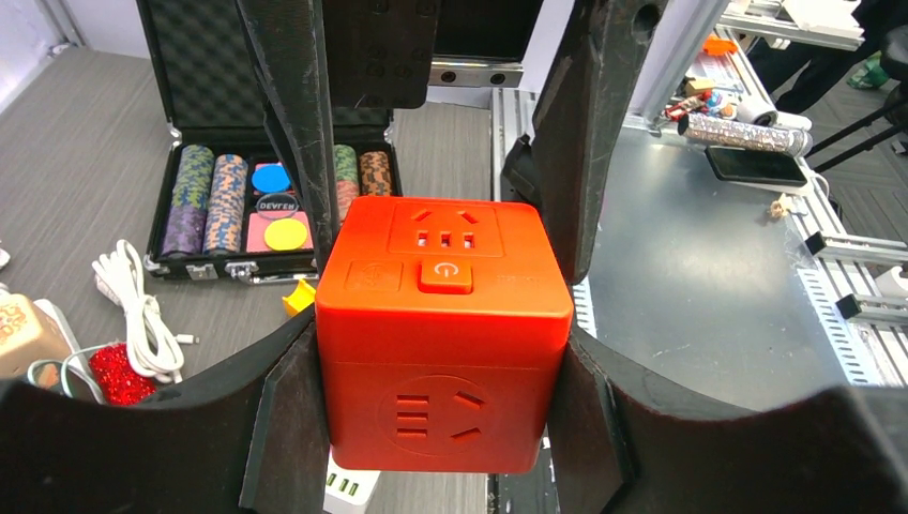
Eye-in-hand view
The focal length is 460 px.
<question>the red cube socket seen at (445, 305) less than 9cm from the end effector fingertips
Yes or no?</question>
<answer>Yes</answer>
